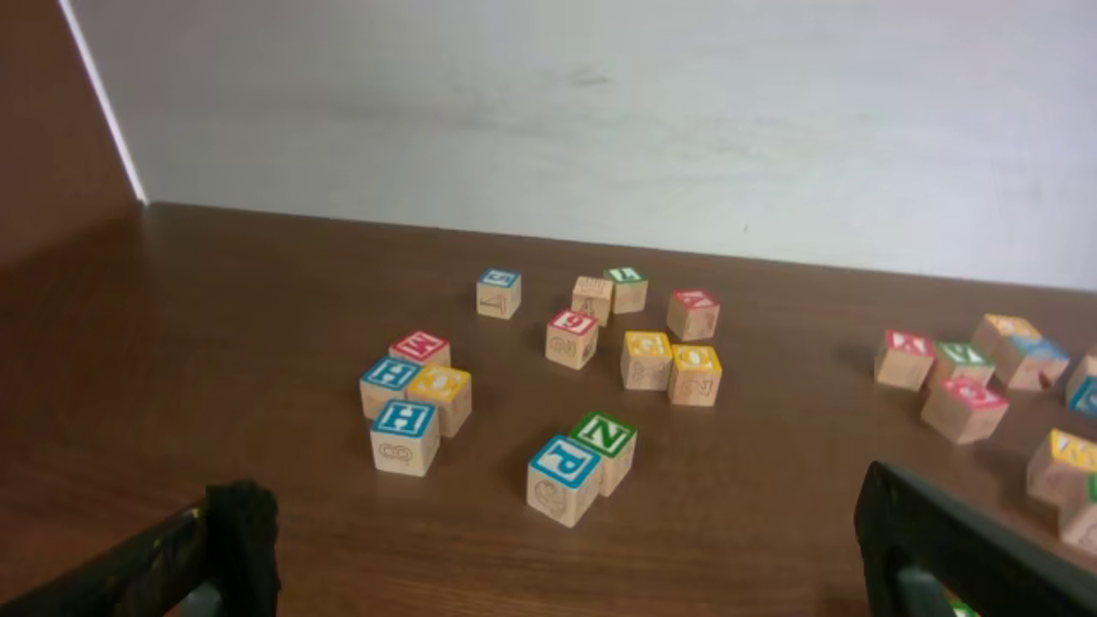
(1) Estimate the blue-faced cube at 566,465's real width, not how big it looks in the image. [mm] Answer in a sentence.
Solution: The breadth of the blue-faced cube at 566,465 is about 39 mm.
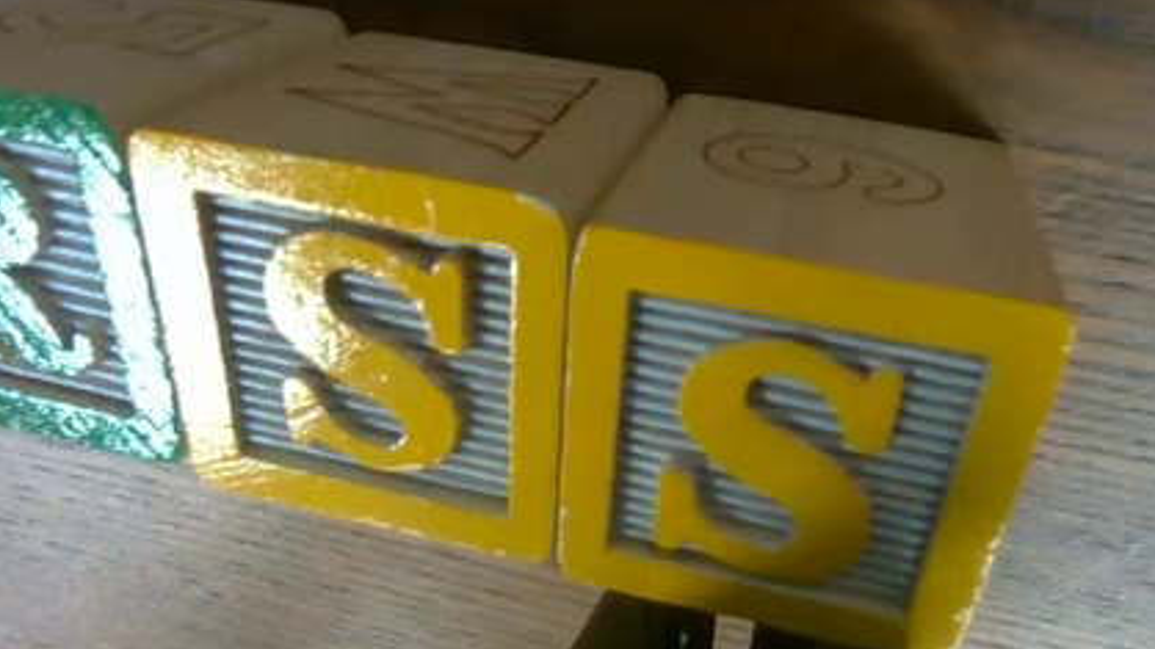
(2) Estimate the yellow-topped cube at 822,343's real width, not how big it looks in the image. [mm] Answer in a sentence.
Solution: The breadth of the yellow-topped cube at 822,343 is about 30 mm.
